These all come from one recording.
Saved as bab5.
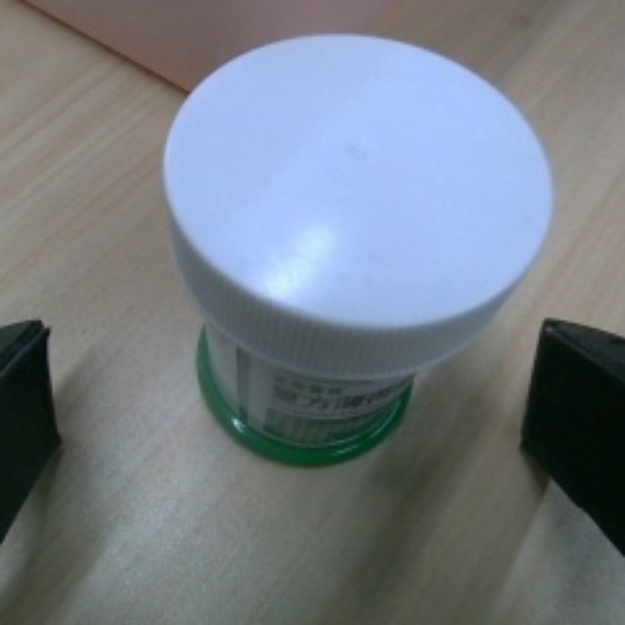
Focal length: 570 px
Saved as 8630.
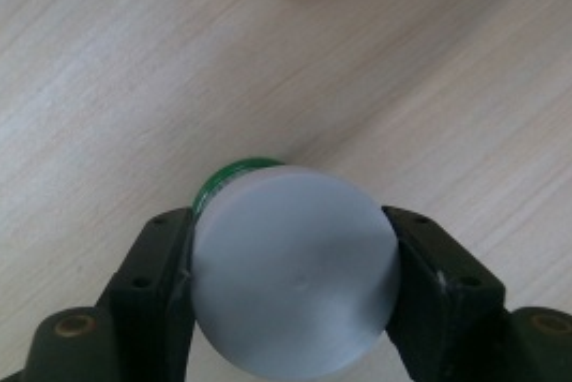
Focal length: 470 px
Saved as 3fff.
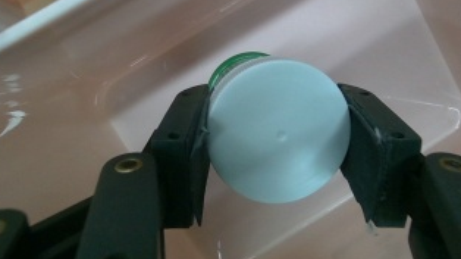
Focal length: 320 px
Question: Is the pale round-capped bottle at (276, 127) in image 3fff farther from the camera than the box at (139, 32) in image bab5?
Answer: no

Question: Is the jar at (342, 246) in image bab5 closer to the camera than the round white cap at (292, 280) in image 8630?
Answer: yes

